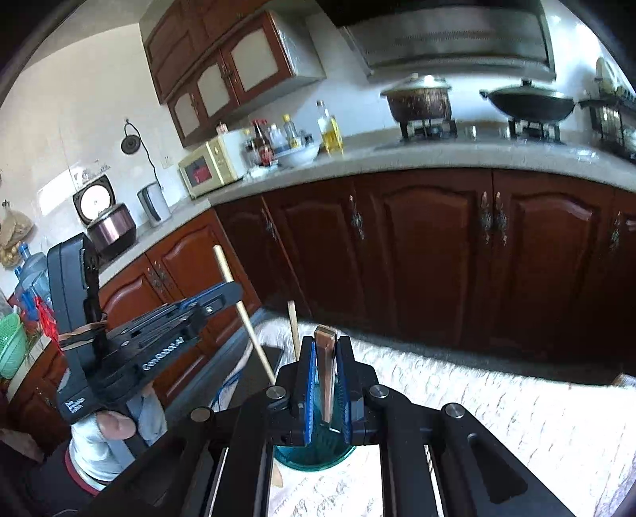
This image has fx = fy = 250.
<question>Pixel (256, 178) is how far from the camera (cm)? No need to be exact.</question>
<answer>95 cm.</answer>
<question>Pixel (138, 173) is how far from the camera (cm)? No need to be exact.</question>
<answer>115 cm.</answer>
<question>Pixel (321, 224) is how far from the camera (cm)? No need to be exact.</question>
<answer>85 cm.</answer>
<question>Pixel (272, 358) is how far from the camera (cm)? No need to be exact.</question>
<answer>45 cm.</answer>
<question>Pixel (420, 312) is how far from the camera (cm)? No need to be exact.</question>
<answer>85 cm.</answer>
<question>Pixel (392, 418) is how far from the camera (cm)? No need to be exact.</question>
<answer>7 cm.</answer>
